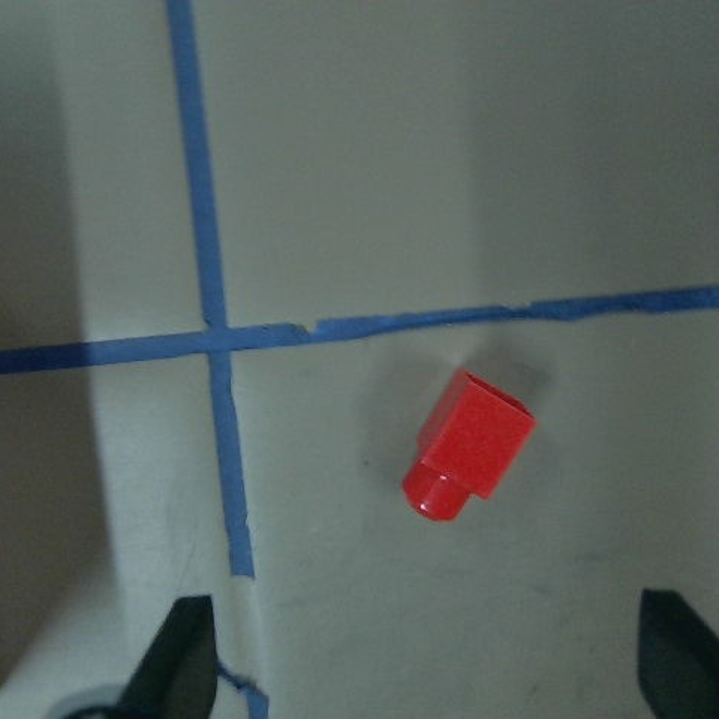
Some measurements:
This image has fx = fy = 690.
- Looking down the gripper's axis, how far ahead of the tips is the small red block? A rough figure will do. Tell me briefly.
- Estimated 4in.
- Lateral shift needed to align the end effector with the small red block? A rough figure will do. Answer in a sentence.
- That's 1in right.
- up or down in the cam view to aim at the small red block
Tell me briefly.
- Up, toward the small red block.
